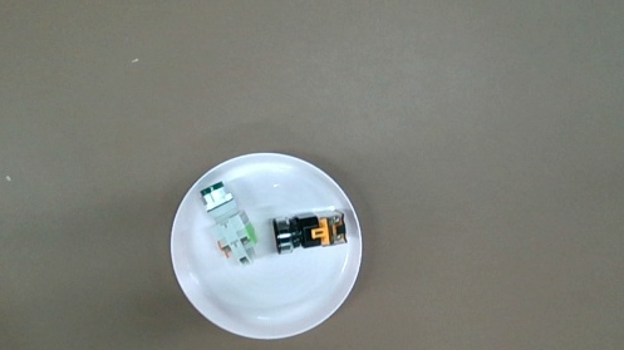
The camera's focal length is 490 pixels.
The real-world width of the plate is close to 18 cm.
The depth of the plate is 50 cm.
